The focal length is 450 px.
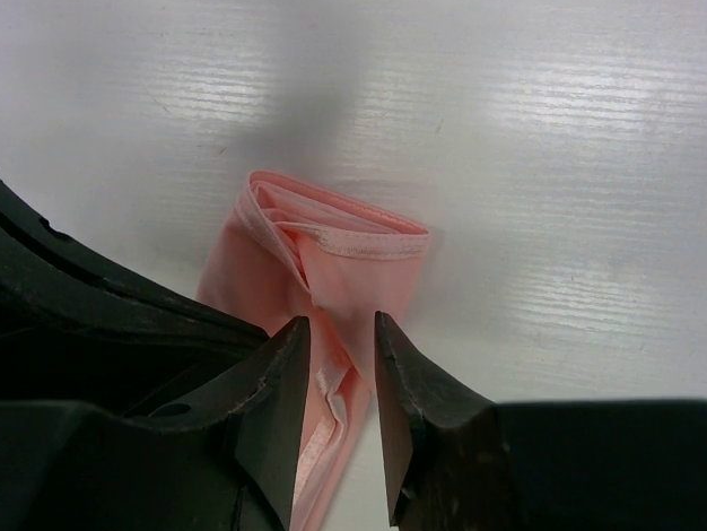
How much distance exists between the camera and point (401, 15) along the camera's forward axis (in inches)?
6.09

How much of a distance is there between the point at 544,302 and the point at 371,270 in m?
0.071

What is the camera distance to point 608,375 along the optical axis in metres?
0.175

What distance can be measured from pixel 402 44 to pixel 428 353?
120 mm

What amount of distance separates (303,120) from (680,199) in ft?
0.454

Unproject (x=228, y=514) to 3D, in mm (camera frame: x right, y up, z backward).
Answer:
(-19, -37, -66)

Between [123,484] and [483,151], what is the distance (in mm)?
152

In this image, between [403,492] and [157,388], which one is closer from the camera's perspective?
[403,492]

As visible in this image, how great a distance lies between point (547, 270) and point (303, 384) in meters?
0.101

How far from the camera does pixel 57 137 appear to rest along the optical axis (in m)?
0.196

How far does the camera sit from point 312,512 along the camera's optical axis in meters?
0.213

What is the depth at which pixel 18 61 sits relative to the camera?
19.0 cm

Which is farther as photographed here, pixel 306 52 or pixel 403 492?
pixel 306 52

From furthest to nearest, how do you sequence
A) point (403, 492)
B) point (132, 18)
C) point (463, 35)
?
1. point (132, 18)
2. point (463, 35)
3. point (403, 492)

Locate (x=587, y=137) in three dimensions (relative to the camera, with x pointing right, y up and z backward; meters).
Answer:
(0.081, 0.045, -0.153)

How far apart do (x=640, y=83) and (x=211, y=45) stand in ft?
0.504

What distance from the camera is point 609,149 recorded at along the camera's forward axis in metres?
0.153

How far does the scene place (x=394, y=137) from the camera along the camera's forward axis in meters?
0.167

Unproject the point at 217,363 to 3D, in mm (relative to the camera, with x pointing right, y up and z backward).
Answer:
(-42, -30, -136)

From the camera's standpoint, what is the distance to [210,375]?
0.450ft

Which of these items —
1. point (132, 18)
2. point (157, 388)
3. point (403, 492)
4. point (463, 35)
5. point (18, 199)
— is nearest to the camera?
point (403, 492)

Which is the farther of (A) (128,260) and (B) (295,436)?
(A) (128,260)

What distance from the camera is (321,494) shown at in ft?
0.687
